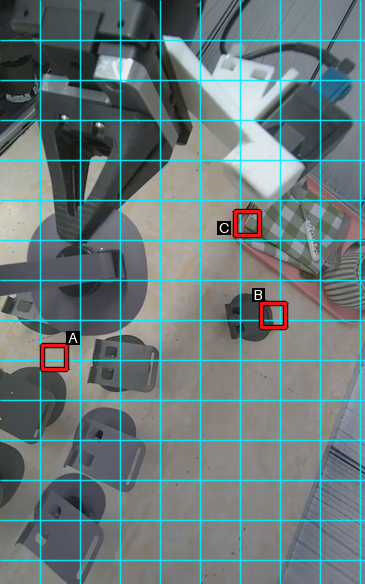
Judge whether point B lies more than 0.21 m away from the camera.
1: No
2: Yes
2

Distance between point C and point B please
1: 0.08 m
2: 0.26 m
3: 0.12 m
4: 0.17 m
4

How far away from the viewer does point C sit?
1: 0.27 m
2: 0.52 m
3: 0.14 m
2

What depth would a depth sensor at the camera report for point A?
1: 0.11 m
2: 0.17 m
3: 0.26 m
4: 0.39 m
4

